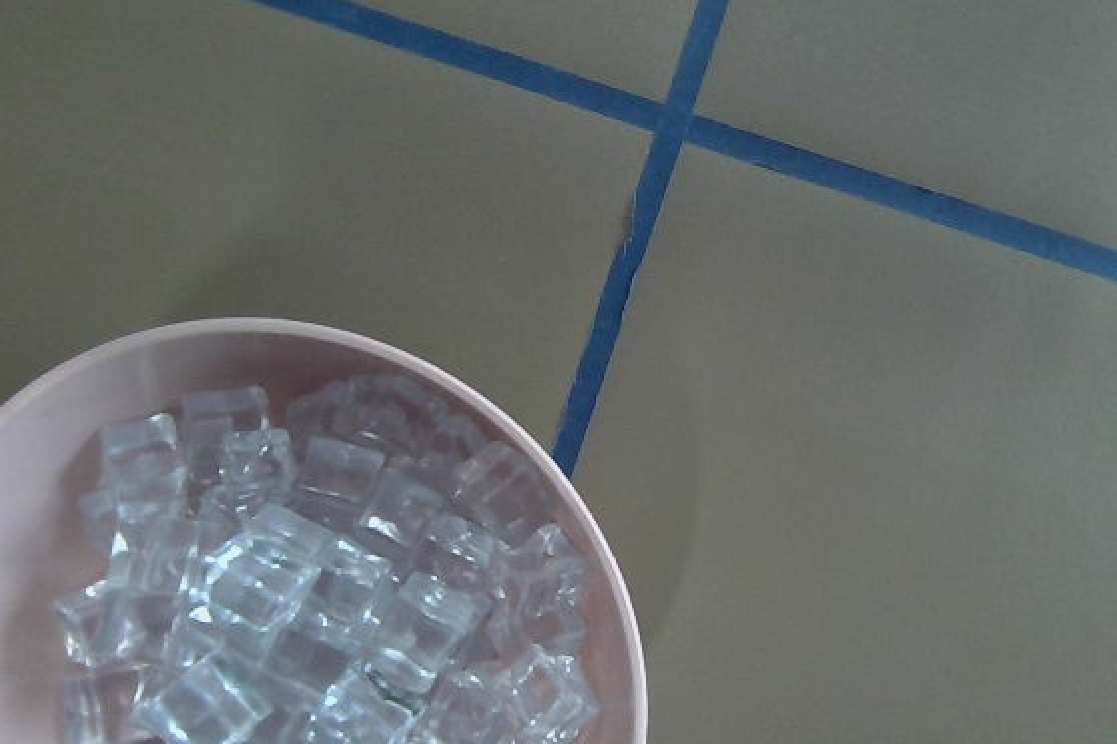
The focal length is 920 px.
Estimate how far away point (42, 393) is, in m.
0.236
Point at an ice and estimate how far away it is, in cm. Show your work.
Location: (100, 699)
Endpoints: (63, 710), (133, 708)
Size in the image = √((133 - 63)² + (710 - 708)²) = 70 px
Physical size ≈ 2.2 cm
Distance = focal length × physical size / size in the image = 920 × 2.2 / 70 = 28.9 cm
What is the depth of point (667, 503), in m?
0.329
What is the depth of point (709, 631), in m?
0.332
